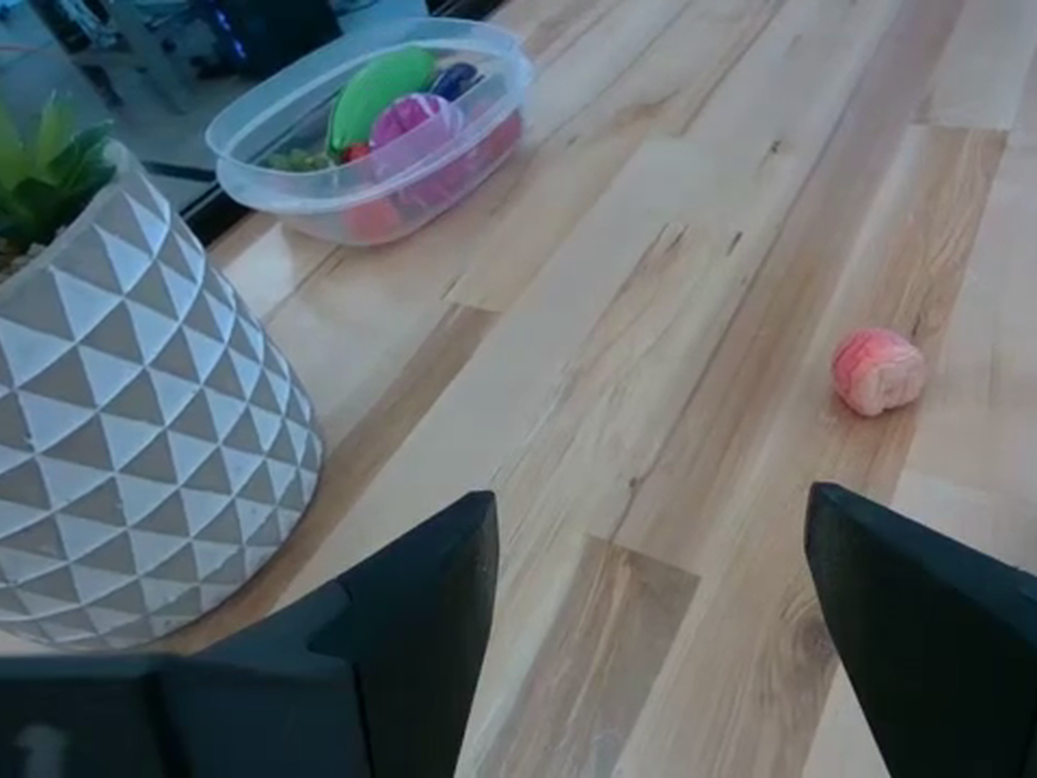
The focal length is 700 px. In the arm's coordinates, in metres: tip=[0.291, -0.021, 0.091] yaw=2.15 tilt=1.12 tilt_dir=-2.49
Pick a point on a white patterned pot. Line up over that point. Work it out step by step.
White patterned pot: at (104, 444)
Going straight down, the gripper lands at: (689, 740)
Offset right in the image ≈ -0.149 m
Offset up in the image ≈ 0.061 m
Image right, in the arm's axes = (cos(yaw), sin(yaw)) = (cos(2.15), sin(2.15)) = (-0.547, 0.837)
Image up, in the arm's axes = (-sin(yaw), cos(yaw)) = (-0.837, -0.547)
Move = offset right × image right + offset up × image up = -0.149 × (-0.547, 0.837) + 0.061 × (-0.837, -0.547) = (0.030, -0.158) m
Goal = tip + move = (0.291, -0.021) + (0.030, -0.158) = (0.321, -0.179) m
Distance to move = √(0.030² + (-0.158)²) = 0.161 m
Lined up before the move (within 0.02 m)? 0.161 ≥ 0.02, so no
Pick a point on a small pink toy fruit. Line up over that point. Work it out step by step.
Small pink toy fruit: at (876, 364)
Going straight down, the gripper lands at: (689, 740)
Offset right in the image ≈ 0.072 m
Offset up in the image ≈ 0.100 m
Image right, in the arm's axes = (cos(yaw), sin(yaw)) = (cos(2.15), sin(2.15)) = (-0.547, 0.837)
Image up, in the arm's axes = (-sin(yaw), cos(yaw)) = (-0.837, -0.547)
Move = offset right × image right + offset up × image up = 0.072 × (-0.547, 0.837) + 0.100 × (-0.837, -0.547) = (-0.123, 0.006) m
Goal = tip + move = (0.291, -0.021) + (-0.123, 0.006) = (0.168, -0.015) m
Distance to move = √((-0.123)² + 0.006²) = 0.123 m
Lined up before the move (within 0.02 m)? 0.123 ≥ 0.02, so no
